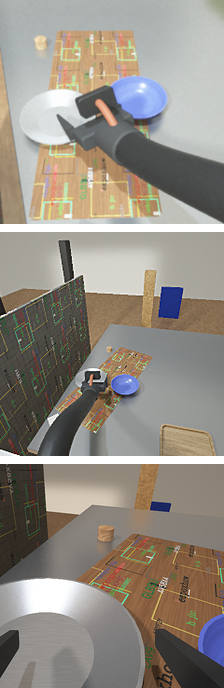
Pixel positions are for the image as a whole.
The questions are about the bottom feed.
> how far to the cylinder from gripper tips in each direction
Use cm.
3.9 centimetres to the right, 9.7 centimetres up, 28.3 centimetres forward.
